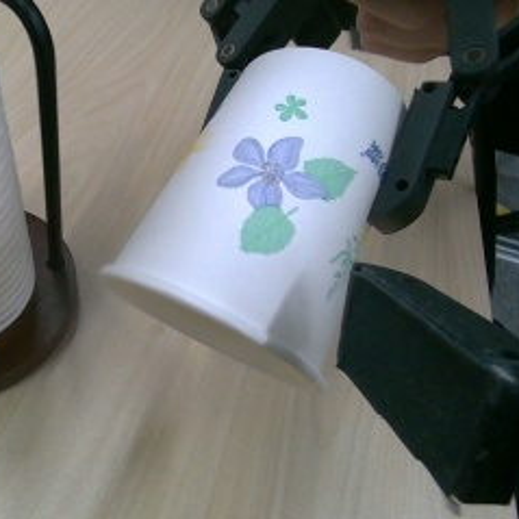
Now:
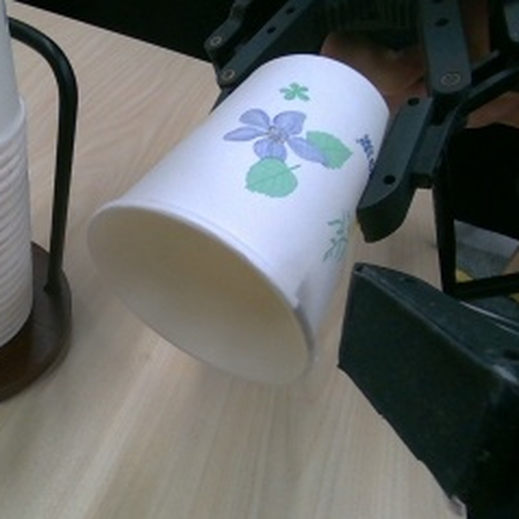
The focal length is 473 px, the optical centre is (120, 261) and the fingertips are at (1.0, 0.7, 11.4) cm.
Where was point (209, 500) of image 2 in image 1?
[232, 477]
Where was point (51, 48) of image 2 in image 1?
[20, 1]
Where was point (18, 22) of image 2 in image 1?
out of view
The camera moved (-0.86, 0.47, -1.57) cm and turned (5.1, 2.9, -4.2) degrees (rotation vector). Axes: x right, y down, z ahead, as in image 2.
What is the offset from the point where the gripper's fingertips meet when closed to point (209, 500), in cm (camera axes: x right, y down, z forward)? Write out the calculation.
Same point in image 1: (232, 477)
Lens distortion: small
Without the rotation = (232, 477) rotated by (-5.1, -2.9, 4.2) degrees = (193, 535)
Parallax in y = 535 - 500 = 35 px
Pixels from centre = 535 - 261 = 274 px
Depth = (focal length · move down - pixels from centre · move ahead) / parallax = (473 · 0.47 - 274 · (-1.57)) / 35 = (222.31 - (-430.18)) / 35 = 652.49 / 35 = 18.6 cm
Right of the camera = (x - centre x) · depth / focal length = (209 - 120) · 18.6 / 473 = 3.5 cm
Down from the camera = (y - centre y) · depth / focal length = (500 - 261) · 18.6 / 473 = 9.4 cm
Offset = (right, down, depth) - fingertips = (3.5, 9.4, 18.6) - (1.0, 0.7, 11.4) = (2.5, 8.7, 7.2) cm
Would closing now pinch that exact spot? no
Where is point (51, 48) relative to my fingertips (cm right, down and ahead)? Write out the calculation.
Same point in image 1: (20, 1)
Lens distortion: small
Without the rotation = (20, 1) rotated by (-5.1, -2.9, 4.2) degrees = (17, 44)
Parallax in x = 17 - 51 = -34 px
Pixels from centre = 17 - 120 = -103 px
Depth = (focal length · move right - pixels from centre · move ahead) / parallax = (473 · (-0.86) - (-103) · (-1.57)) / (-34) = (-406.78 - 161.71) / (-34) = -568.49 / (-34) = 16.7 cm
Right of the camera = (x - centre x) · depth / focal length = (51 - 120) · 16.7 / 473 = -2.4 cm
Down from the camera = (y - centre y) · depth / focal length = (48 - 261) · 16.7 / 473 = -7.5 cm
Offset = (right, down, depth) - fingertips = (-2.4, -7.5, 16.7) - (1.0, 0.7, 11.4) = (-3.4, -8.2, 5.3) cm
Would closing now pinch that exact spot? no
